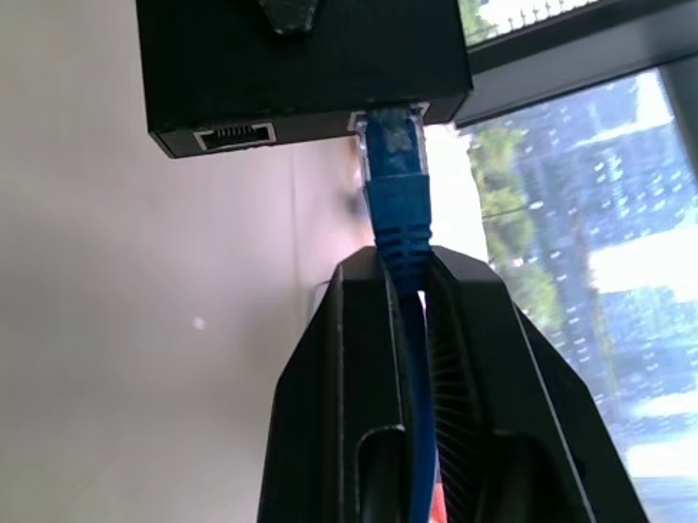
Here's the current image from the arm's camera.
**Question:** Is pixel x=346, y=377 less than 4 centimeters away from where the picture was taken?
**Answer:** Nope

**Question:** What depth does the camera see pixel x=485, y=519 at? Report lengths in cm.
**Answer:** Approximately 6.6 centimeters.

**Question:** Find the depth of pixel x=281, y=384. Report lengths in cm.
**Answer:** I'd say 6.8 centimeters.

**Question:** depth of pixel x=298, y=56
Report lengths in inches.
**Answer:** About 3.5 inches from the camera.

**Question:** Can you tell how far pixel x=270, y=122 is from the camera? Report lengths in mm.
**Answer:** Close to 94 millimeters.

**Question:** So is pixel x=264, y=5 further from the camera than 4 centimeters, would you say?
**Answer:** Yep

